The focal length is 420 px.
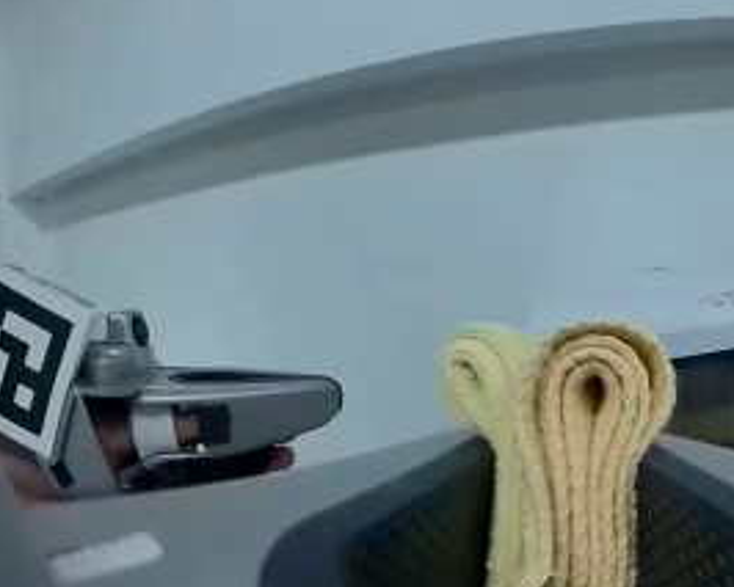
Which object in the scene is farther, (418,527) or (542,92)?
(542,92)

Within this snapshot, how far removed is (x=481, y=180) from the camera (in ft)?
2.947

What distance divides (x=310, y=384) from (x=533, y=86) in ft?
2.701

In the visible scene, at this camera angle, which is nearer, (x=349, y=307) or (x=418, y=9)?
(x=418, y=9)

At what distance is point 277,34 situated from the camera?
0.904 m

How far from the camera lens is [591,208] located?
0.791 metres

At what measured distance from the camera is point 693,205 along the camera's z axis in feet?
2.223

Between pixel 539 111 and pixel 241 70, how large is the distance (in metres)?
0.700

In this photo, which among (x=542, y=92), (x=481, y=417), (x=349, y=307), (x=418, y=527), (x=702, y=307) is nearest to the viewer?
(x=418, y=527)

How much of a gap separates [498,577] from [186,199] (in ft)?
4.672

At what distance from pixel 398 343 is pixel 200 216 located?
71.4cm

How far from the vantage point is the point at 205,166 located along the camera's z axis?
128.0cm

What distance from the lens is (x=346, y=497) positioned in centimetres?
7.8

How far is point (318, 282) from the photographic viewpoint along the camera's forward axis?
1.164 meters

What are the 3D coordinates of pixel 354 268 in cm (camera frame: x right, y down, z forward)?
(-3.2, -6.1, 110.3)

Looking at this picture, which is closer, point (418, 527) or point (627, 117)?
point (418, 527)

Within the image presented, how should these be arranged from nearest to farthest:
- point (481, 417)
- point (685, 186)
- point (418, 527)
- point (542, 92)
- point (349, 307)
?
point (418, 527) < point (481, 417) < point (685, 186) < point (542, 92) < point (349, 307)

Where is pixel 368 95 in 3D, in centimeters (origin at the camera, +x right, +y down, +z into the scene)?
(-2.2, -47.1, 98.5)

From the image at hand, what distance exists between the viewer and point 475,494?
93 millimetres

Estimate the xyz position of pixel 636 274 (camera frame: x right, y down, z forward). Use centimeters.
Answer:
(56.7, -3.1, 77.3)

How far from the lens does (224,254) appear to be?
4.283ft

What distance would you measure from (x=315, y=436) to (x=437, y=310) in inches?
22.30

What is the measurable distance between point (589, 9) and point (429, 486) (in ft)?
2.713
